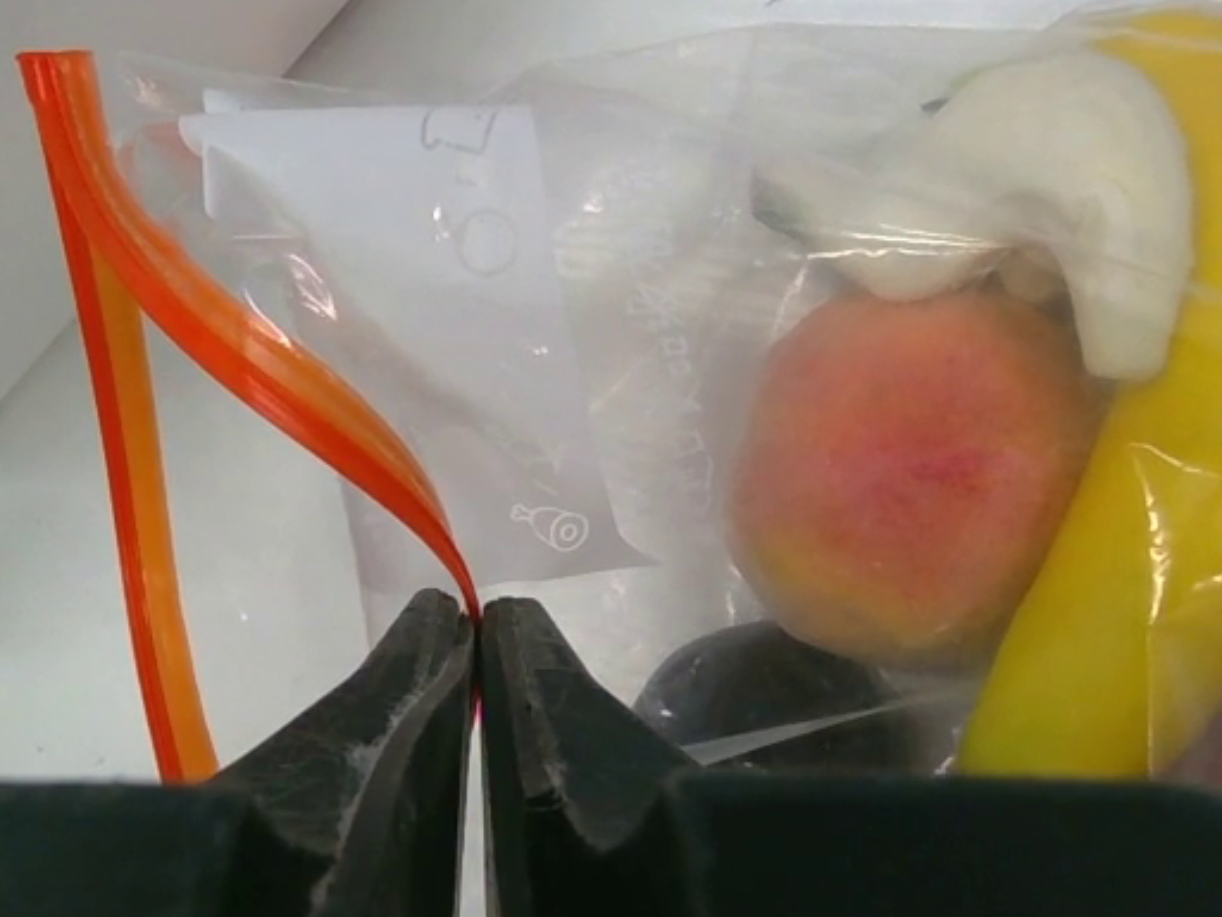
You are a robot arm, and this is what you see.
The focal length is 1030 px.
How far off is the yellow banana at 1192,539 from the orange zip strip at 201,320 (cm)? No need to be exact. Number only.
15

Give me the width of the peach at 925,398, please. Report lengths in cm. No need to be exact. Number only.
6

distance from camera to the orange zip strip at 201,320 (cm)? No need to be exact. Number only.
14

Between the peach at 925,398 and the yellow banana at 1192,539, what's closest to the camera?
yellow banana

